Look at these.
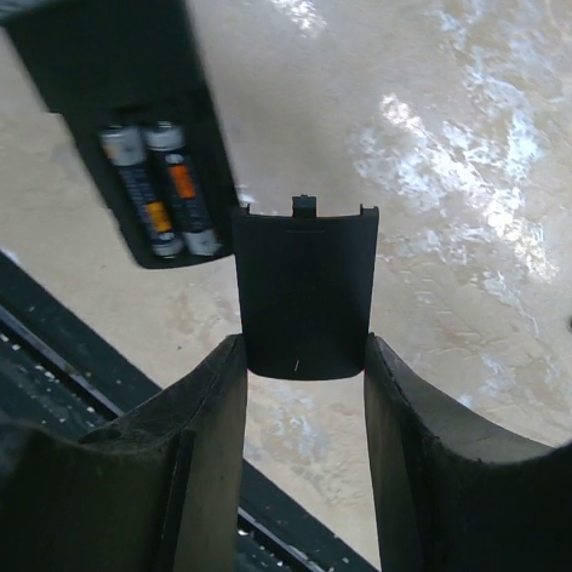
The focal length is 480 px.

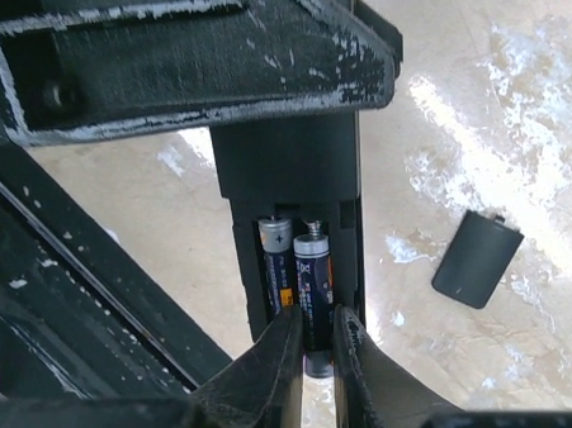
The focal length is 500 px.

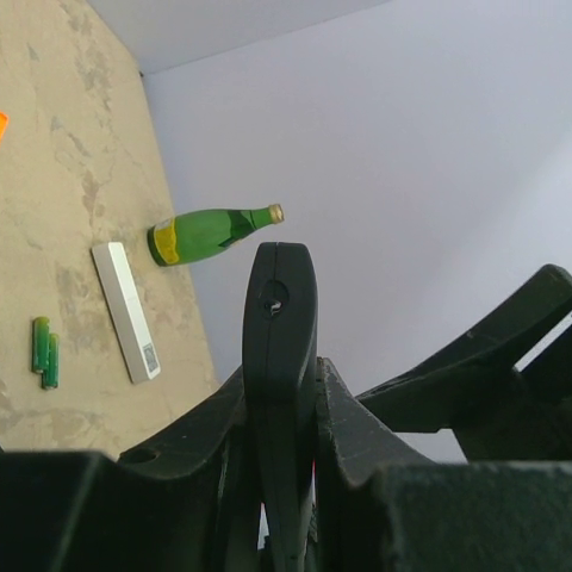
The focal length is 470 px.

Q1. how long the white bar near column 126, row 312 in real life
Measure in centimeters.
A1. I'd say 14.8 cm.

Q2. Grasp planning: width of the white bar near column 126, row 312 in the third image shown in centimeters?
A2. About 3.3 cm, judging by the image.

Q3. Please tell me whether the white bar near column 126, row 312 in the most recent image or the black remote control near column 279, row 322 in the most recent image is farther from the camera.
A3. The white bar, it's more distant.

